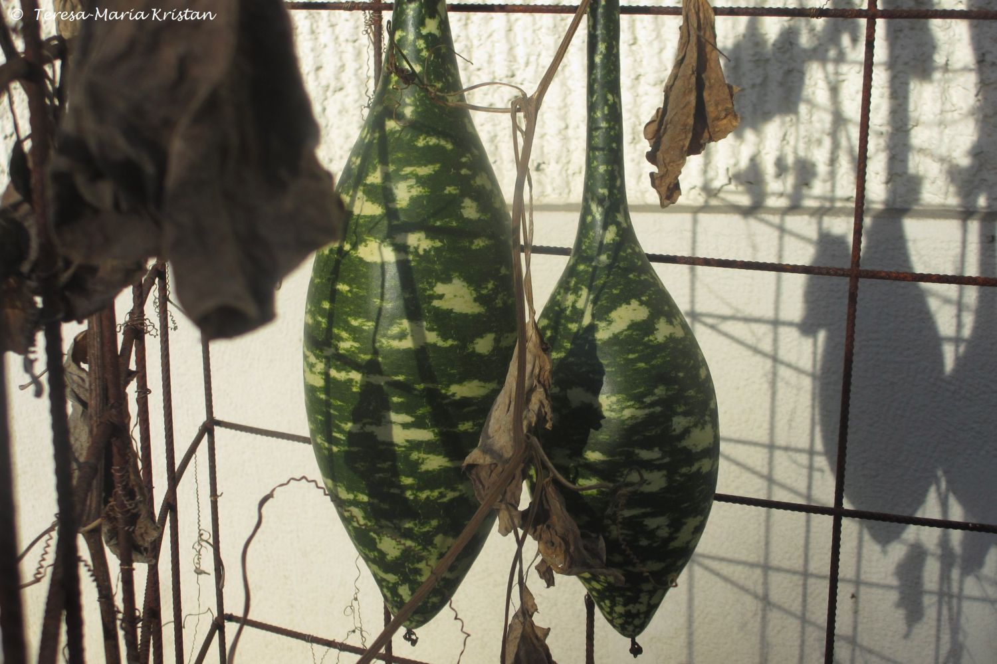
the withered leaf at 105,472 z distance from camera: 67 centimeters
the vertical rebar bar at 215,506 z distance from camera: 90 centimeters
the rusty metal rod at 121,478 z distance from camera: 65 centimeters
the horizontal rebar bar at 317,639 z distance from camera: 92 centimeters
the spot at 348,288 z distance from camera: 62 centimeters
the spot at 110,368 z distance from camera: 63 centimeters
